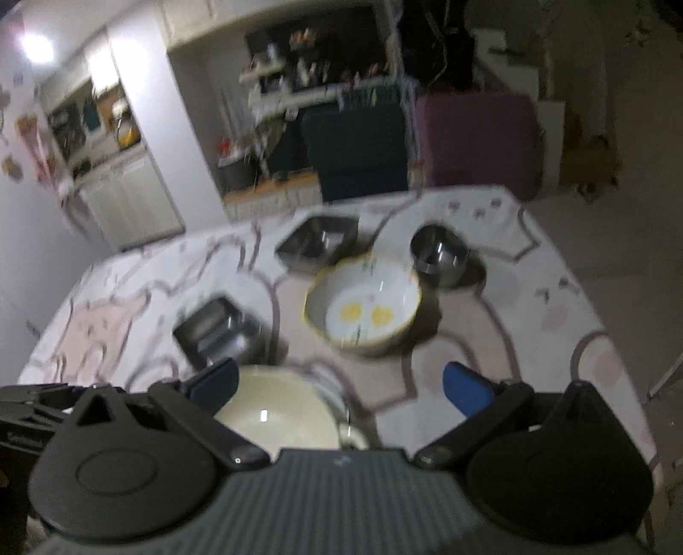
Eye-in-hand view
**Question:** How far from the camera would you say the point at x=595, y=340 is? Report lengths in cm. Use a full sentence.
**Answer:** The point at x=595, y=340 appears at a camera distance of 31.1 cm.

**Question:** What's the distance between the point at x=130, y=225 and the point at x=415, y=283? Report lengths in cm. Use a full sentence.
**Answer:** A straight line from the point at x=130, y=225 to the point at x=415, y=283 would be 288.8 cm long.

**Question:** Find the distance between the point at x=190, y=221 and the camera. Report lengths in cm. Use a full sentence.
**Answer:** The camera sees the point at x=190, y=221 at a depth of 234.3 cm.

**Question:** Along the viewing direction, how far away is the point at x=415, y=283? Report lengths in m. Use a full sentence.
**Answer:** The depth of the point at x=415, y=283 is 0.404 m.

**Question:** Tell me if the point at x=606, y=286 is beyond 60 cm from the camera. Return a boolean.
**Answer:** True

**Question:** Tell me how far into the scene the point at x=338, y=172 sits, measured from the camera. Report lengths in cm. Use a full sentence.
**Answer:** From the lens, the point at x=338, y=172 is about 124.5 cm away.

